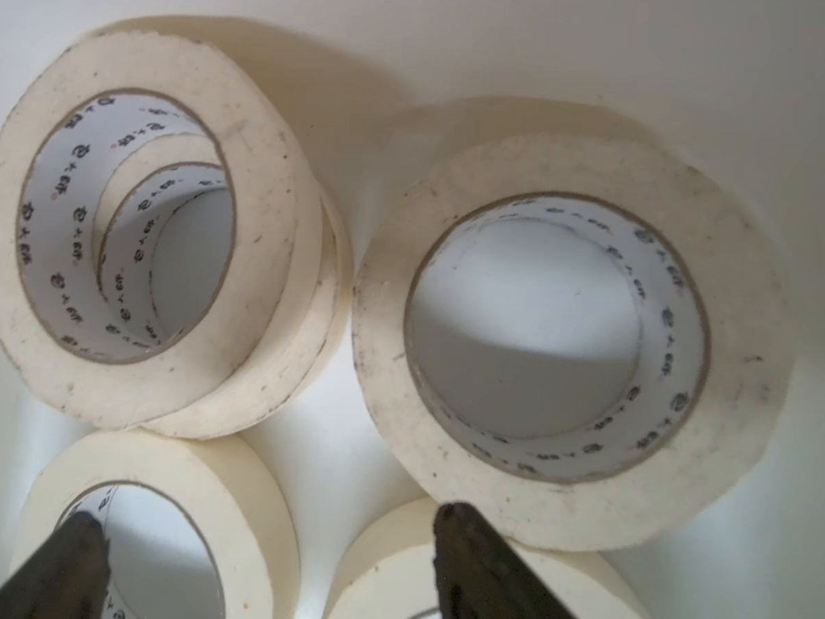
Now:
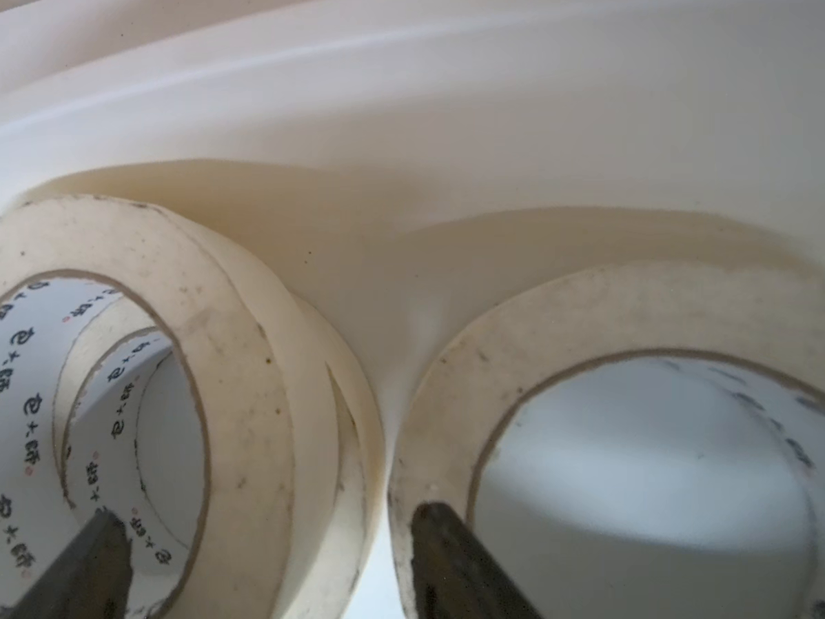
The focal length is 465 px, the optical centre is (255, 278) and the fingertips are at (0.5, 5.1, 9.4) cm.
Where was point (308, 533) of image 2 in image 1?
[299, 287]
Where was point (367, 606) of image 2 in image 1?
[322, 395]
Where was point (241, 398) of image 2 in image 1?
[263, 182]
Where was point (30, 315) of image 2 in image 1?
[91, 132]
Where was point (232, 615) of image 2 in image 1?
[243, 324]
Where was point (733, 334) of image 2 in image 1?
[602, 183]
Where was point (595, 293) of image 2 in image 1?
[517, 151]
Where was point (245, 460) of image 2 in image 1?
[262, 223]
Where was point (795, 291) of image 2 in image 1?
[645, 155]
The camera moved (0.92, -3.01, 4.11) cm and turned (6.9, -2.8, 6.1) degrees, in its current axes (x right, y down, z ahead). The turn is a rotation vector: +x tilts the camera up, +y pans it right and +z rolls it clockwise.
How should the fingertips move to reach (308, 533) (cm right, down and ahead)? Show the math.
Same point in image 1: (299, 287)
Lens distortion: small
Corrected for the turn = (299, 287) rotated by (-6.9, 2.8, -6.1) degrees = (326, 338)
Parallax in y = 338 - 533 = -195 px
Pixels from centre = 338 - 278 = 60 px
Depth = (focal length × move down - pixels from centre × move ahead) / parallax = (465 × (-3.01) - 60 × 4.11) / (-195) = (-1399.65 - 246.6) / (-195) = -1646.25 / (-195) = 8.4 cm
Right of the camera ≈ 1.0 cm
Down from the camera ≈ 4.3 cm
Offset = (right, down, depth) - fingertips = (1.0, 4.3, 8.4) - (0.5, 5.1, 9.4) = (0.5, -0.8, -1.0) cm
Would closing now pinch that exact spot? maybe
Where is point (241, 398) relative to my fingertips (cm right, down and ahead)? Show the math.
Same point in image 1: (263, 182)
Lens distortion: small, but non-square pixels can throw off triangulation
Depth ≈ 9.0 cm
Right of the camera = (x - centre x) × depth / focal length = (241 - 255) × 9.0 / 465 = -0.3 cm
Down from the camera = (y - centre y) × depth / focal length = (398 - 278) × 9.0 / 465 = 2.3 cm
Offset = (right, down, depth) - fingertips = (-0.3, 2.3, 9.0) - (0.5, 5.1, 9.4) = (-0.8, -2.8, -0.4) cm
Would closing now pinch that exact spot? no
